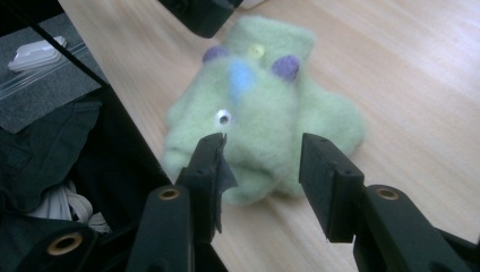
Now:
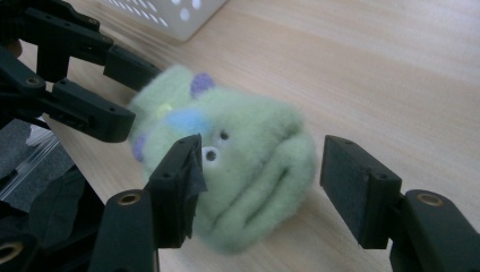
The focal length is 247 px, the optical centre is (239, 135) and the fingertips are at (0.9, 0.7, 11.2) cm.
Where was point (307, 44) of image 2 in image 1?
[365, 46]
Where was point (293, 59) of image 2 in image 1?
[350, 56]
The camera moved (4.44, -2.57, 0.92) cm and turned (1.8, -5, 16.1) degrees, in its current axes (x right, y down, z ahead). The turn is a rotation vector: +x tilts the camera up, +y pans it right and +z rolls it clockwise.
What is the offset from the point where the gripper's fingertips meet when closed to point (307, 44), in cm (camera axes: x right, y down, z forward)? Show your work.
Match in image 1: (365, 46)
Lens distortion: small
Without the rotation = (365, 46) rotated by (-1.8, 5, -16.1) degrees = (361, 15)
Shift in x = 361 − 307 = 54 px
Pixels from centre = 361 − 239 = 122 px
Depth = (focal length × move right − pixels from centre × move ahead) ÷ shift = (247 × 4.44 − 122 × 0.92) ÷ 54 = (1096.68 − 112.24) ÷ 54 = 984.44 ÷ 54 = 18.2 cm
Right of the camera = (x − centre x) × depth ÷ focal length = (307 − 239) × 18.2 ÷ 247 = 5.0 cm
Down from the camera = (y − centre y) × depth ÷ focal length = (44 − 135) × 18.2 ÷ 247 = -6.7 cm
Offset = (right, down, depth) − fingertips = (5.0, -6.7, 18.2) − (0.9, 0.7, 11.2) = (4.1, -7.4, 7.0) cm
Between the fingers? no
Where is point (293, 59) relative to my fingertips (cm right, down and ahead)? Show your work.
Match in image 1: (350, 56)
Lens distortion: small
Without the rotation = (350, 56) rotated by (-1.8, 5, -16.1) degrees = (349, 30)
Shift in x = 349 − 293 = 56 px
Pixels from centre = 349 − 239 = 110 px
Depth = (focal length × move right − pixels from centre × move ahead) ÷ shift = (247 × 4.44 − 110 × 0.92) ÷ 56 = (1096.68 − 101.2) ÷ 56 = 995.48 ÷ 56 = 17.8 cm
Right of the camera = (x − centre x) × depth ÷ focal length = (293 − 239) × 17.8 ÷ 247 = 3.9 cm
Down from the camera = (y − centre y) × depth ÷ focal length = (59 − 135) × 17.8 ÷ 247 = -5.5 cm
Offset = (right, down, depth) − fingertips = (3.9, -5.5, 17.8) − (0.9, 0.7, 11.2) = (3.0, -6.2, 6.6) cm
Between the fingers? no
